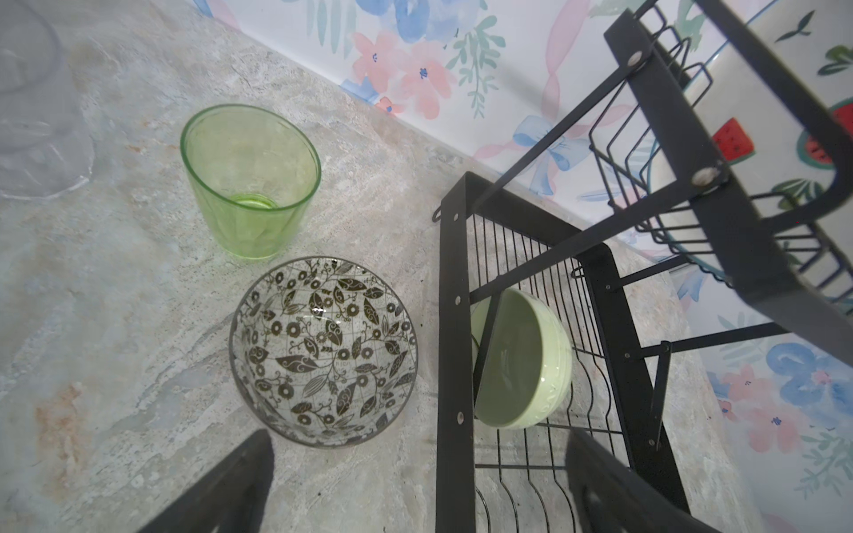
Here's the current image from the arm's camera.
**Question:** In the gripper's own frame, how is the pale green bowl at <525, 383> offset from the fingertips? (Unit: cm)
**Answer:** 8.6 centimeters to the right, 9.1 centimeters down and 11.2 centimeters forward

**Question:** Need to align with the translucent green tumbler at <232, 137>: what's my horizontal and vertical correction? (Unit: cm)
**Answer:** 13.4 centimeters to the left and 7.3 centimeters up

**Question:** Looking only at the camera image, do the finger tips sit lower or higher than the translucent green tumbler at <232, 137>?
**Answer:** lower

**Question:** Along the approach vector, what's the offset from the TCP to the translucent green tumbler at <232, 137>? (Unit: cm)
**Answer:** 17.7 centimeters

